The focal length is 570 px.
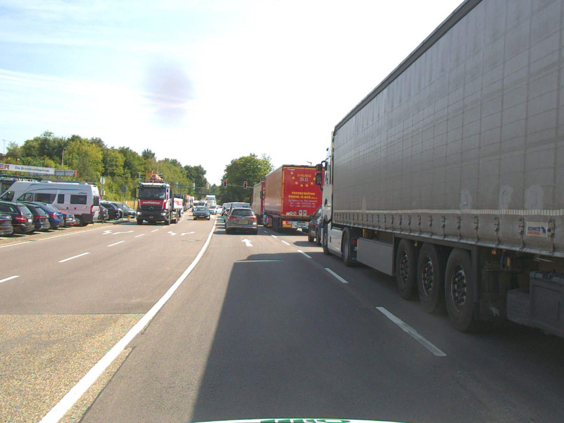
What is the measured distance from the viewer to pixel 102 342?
646cm

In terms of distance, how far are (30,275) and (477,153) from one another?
10.0 meters

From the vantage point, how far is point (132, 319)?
7.87 meters

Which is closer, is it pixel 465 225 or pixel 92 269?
pixel 465 225

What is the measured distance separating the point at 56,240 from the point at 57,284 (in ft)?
45.2

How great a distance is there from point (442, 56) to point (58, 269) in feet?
33.8

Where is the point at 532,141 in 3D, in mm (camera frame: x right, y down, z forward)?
(2391, -637, 5456)

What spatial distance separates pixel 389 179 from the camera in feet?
35.1

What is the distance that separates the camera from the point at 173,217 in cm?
4778

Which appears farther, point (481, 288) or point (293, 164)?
point (293, 164)

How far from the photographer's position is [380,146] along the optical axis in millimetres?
11893

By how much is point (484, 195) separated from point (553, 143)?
63.0 inches

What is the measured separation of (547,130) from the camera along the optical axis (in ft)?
17.0

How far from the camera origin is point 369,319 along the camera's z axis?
26.0 ft

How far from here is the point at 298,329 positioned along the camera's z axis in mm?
7278

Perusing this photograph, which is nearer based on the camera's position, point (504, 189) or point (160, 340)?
point (504, 189)

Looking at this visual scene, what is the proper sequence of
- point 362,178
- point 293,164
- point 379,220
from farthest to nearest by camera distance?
point 293,164, point 362,178, point 379,220

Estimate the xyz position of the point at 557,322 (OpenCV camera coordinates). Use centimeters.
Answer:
(238, 91, 495)

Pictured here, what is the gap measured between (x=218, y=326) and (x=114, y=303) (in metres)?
2.56

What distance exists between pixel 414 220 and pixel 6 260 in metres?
12.0

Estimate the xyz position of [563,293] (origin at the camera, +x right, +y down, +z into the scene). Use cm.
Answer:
(241, 67, 491)

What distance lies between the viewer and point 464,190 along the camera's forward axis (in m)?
7.08

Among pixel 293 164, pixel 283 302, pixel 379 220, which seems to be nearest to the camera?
pixel 283 302
